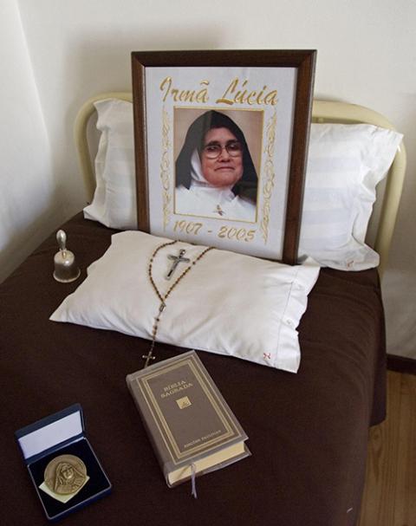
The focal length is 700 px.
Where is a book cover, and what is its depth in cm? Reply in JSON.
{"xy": [186, 418], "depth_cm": 108.5}
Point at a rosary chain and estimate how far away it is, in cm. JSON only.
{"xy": [168, 290], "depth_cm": 124.5}
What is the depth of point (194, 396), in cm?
111.2
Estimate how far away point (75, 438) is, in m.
1.08
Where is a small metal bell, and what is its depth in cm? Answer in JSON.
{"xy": [64, 262], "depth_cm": 136.4}
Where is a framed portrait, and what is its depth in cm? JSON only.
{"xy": [224, 147], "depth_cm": 133.9}
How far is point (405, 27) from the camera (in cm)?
129.5
